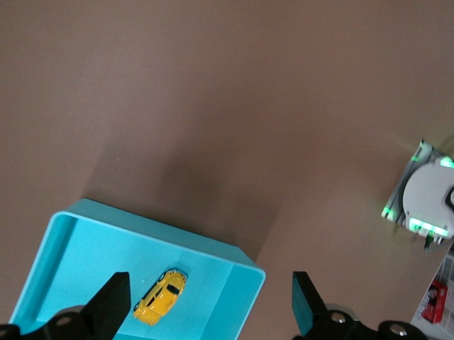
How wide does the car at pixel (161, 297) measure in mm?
48 mm
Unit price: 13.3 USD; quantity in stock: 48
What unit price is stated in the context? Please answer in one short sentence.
The stated unit price is 13.3 USD.
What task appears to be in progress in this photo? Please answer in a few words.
Sorting or picking up small toys.
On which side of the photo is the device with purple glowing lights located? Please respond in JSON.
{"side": "right", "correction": "The glowing lights on the device are green, not purple."}
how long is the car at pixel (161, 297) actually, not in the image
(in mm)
102 mm
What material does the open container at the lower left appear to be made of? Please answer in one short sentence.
The container appears to be made of plastic.
